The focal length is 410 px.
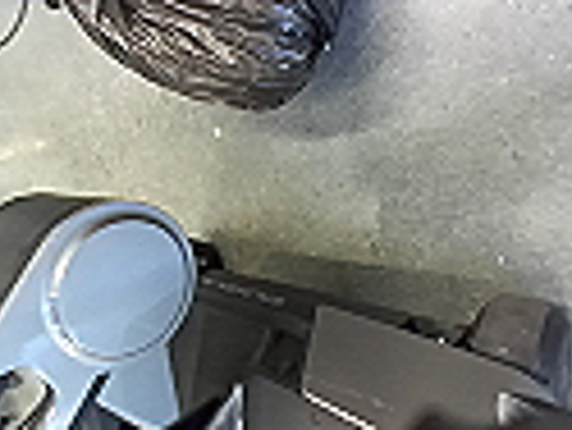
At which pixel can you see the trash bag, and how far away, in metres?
(240,52), 0.397 metres

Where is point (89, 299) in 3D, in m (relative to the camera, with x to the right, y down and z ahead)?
(-0.152, 0.066, 0.332)

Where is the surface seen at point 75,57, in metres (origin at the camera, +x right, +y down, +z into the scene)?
(-0.499, -0.377, 1.022)

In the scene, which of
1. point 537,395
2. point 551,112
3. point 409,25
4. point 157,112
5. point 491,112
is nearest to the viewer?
point 537,395

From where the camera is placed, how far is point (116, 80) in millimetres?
917

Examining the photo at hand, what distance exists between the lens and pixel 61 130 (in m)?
1.176

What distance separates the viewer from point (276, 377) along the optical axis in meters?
0.353

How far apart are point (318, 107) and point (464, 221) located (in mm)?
249

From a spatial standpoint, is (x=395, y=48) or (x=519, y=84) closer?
(x=519, y=84)

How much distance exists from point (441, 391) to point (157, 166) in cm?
73.3

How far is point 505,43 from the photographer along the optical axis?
1.309 feet

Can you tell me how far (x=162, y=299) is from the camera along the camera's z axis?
0.380 meters

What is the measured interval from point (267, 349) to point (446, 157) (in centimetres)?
28.9

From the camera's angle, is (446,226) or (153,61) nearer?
(153,61)

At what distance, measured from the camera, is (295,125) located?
607 millimetres

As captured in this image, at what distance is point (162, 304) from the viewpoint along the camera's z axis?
14.97 inches

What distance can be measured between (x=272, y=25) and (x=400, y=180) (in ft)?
0.787

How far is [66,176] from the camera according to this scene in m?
1.233
